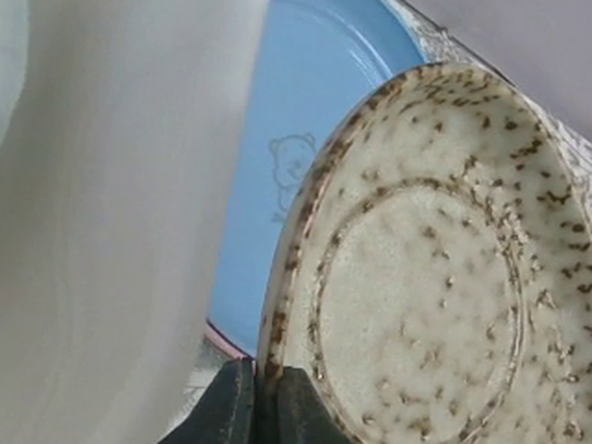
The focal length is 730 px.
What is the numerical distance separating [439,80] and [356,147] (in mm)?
23

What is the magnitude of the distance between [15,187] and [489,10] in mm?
325

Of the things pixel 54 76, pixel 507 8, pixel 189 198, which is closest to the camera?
pixel 189 198

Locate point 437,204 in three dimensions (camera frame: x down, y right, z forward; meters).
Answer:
(-0.004, 0.033, 0.173)

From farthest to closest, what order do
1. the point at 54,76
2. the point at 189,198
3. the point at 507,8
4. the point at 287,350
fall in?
the point at 507,8
the point at 54,76
the point at 189,198
the point at 287,350

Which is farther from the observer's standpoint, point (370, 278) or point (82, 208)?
point (82, 208)

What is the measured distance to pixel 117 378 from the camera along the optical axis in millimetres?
183

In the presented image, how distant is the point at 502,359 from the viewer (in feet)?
0.606

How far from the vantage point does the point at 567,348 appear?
0.644 ft

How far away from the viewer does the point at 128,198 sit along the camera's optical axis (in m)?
0.218

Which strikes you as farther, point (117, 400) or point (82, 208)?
point (82, 208)

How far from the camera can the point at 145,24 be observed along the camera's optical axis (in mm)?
240

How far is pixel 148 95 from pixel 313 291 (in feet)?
0.343

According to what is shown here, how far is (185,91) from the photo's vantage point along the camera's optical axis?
8.41 inches

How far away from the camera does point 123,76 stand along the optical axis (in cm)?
24.3

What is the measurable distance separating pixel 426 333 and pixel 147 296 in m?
0.074

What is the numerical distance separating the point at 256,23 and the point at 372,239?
8.5cm

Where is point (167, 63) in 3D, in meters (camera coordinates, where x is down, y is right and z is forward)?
(-0.047, -0.039, 0.224)

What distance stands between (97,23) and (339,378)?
0.171 meters

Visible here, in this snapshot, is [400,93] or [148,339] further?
[148,339]

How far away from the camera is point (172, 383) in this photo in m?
0.184

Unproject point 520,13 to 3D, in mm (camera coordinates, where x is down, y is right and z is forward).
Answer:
(-131, 142, 478)

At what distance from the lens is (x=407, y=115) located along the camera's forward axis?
6.40 inches
